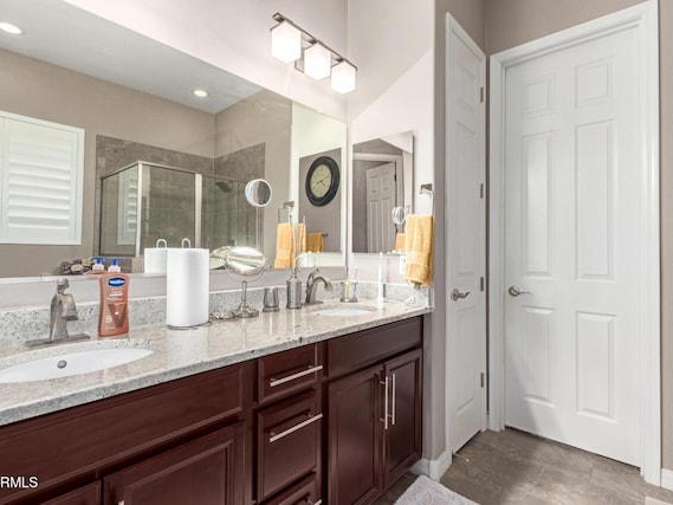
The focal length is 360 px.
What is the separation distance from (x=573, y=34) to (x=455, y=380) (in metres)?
2.13

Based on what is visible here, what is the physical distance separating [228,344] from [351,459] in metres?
0.75

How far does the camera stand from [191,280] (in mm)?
1271

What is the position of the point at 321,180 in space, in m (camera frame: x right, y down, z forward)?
(-0.09, -0.43, 2.12)

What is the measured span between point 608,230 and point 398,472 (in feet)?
5.73

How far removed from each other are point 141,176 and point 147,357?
2.45ft

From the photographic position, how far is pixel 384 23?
2.09 metres

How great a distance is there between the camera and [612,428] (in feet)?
6.58

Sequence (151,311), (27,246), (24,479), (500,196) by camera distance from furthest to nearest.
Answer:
(500,196) → (151,311) → (27,246) → (24,479)

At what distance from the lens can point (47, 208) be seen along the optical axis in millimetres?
1137

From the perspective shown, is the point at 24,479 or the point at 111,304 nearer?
the point at 24,479

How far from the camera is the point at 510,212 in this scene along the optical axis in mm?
2369

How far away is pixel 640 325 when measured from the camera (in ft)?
6.22

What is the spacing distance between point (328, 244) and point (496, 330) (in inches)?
49.5

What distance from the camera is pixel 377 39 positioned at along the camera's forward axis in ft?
7.02

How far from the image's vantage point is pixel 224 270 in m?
1.60

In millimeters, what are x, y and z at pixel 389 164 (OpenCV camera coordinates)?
(309, -509, 2068)

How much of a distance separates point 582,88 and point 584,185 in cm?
58

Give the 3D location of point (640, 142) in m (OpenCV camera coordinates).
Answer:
(1.63, -0.59, 1.92)

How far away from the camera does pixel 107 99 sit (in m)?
1.26

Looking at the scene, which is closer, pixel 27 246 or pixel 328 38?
pixel 27 246

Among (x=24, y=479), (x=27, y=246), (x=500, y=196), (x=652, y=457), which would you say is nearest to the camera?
(x=24, y=479)
